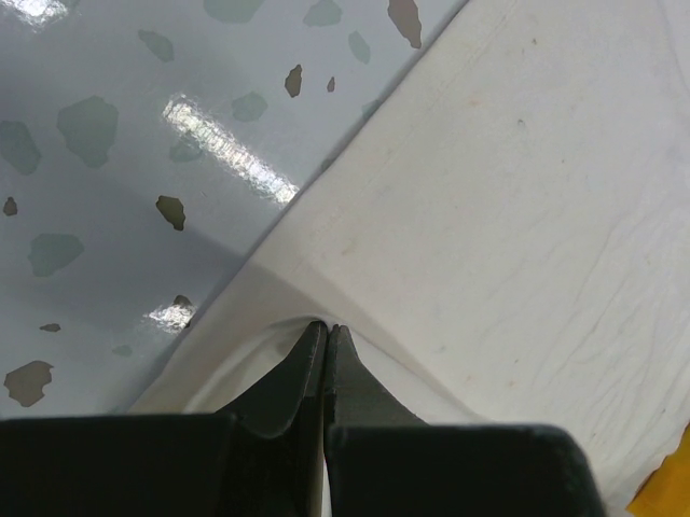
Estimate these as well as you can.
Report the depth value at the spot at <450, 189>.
19.6 cm

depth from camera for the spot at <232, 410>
7.5 cm

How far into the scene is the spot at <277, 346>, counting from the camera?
17.9 cm

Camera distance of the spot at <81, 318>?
13.6 cm

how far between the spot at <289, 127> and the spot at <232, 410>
10.3 cm

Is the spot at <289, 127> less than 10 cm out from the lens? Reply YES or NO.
NO

